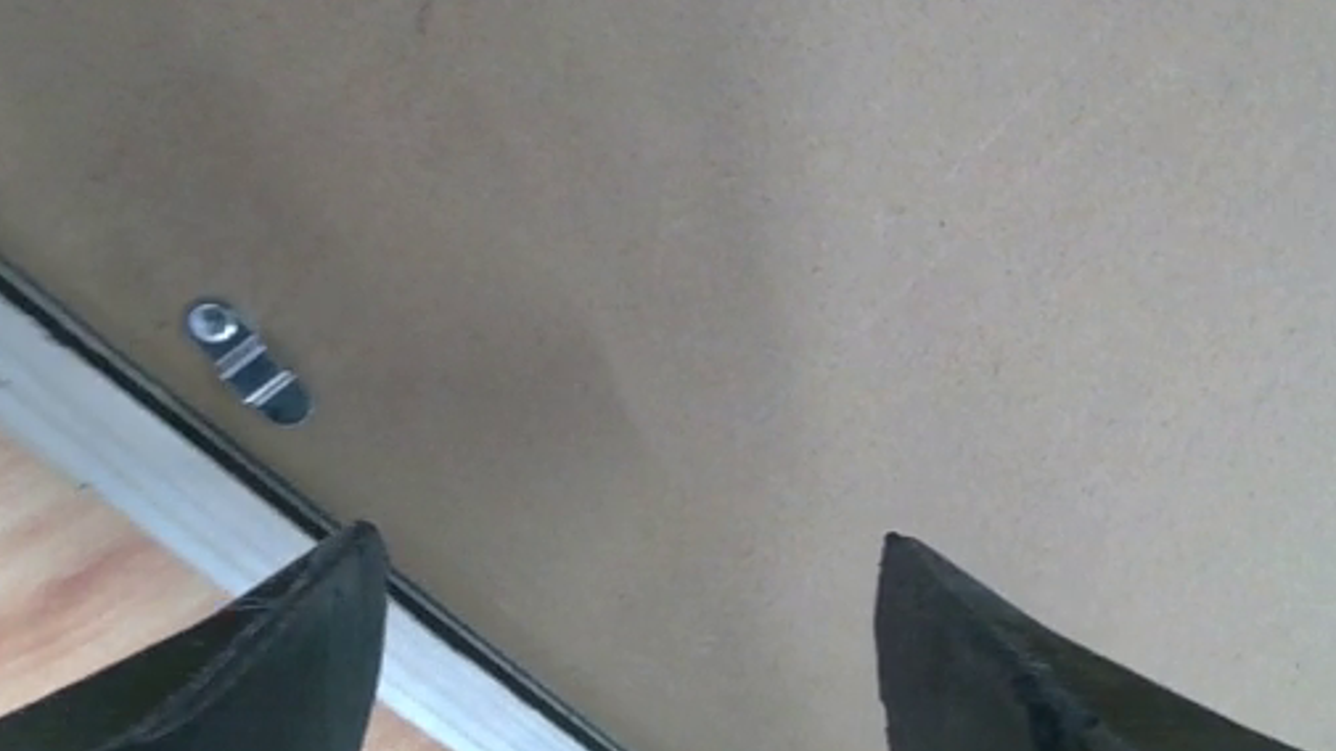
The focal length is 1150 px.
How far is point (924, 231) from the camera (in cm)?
19.3
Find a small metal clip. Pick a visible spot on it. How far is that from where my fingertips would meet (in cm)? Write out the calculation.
Where the fingertips would meet: at (626, 555), depth ~ 14.9 cm
Small metal clip: at (247, 368), depth ~ 16.8 cm
Ahead = object depth - fingertip depth = 16.8 - 14.9 = 1.9 cm
Right of the fingertips ~ -5.6 cm
Down from the fingertips ~ -2.5 cm
Straight-line distance = sqrt(ahead**2 + right**2 + down**2) = sqrt(1.9**2 + (-5.6)**2 + (-2.5)**2) = 6.4 cm
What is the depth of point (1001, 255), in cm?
19.9
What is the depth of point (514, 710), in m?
0.20
